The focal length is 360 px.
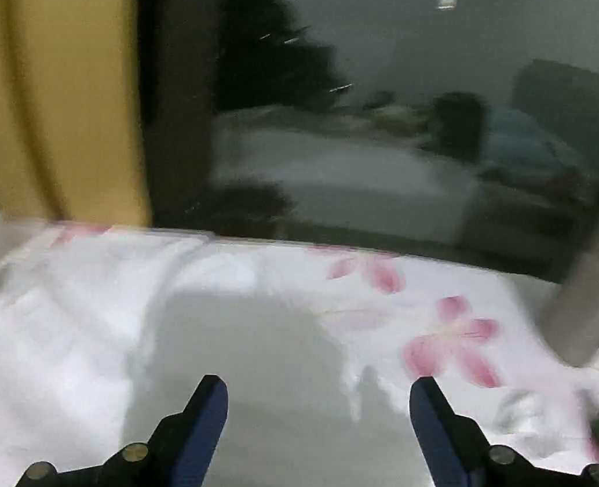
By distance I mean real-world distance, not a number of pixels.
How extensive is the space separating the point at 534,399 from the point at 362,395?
135mm

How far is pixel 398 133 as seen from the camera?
543 mm

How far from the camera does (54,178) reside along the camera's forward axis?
0.329 metres

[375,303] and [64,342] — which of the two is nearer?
[64,342]

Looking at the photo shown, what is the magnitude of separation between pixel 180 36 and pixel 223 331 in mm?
296

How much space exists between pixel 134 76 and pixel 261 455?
31.4 centimetres

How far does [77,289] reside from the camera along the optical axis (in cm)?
23.3

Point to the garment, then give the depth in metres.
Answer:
[33,362], 0.188 metres

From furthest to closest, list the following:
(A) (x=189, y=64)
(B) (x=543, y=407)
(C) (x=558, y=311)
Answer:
(A) (x=189, y=64) > (C) (x=558, y=311) > (B) (x=543, y=407)

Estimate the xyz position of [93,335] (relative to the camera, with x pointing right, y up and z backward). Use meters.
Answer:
(-0.146, -0.059, -0.215)

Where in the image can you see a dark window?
[409,83]

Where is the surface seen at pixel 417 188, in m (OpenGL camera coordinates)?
(0.199, 0.098, -0.580)

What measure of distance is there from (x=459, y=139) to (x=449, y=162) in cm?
4.5

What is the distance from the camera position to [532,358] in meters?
0.239

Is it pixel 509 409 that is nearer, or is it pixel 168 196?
pixel 509 409

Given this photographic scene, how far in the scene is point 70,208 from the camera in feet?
1.154

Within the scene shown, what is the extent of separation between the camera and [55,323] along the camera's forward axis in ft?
0.712

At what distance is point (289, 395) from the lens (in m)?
0.201

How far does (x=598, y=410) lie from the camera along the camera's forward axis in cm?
18.6
